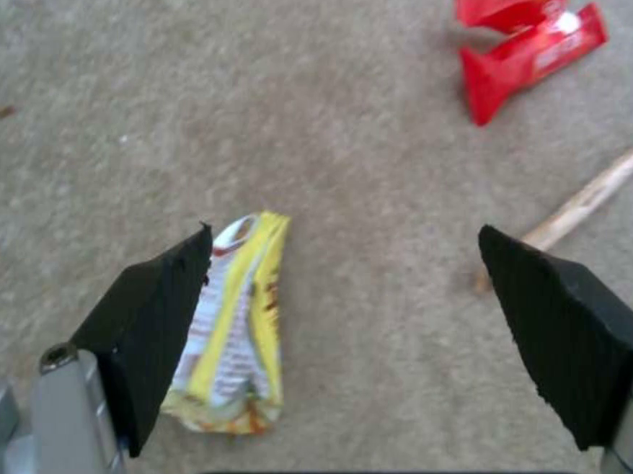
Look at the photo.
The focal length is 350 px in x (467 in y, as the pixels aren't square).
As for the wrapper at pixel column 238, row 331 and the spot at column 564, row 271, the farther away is the wrapper at pixel column 238, row 331.
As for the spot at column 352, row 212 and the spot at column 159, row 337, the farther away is the spot at column 352, row 212.
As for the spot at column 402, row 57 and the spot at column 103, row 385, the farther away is the spot at column 402, row 57.
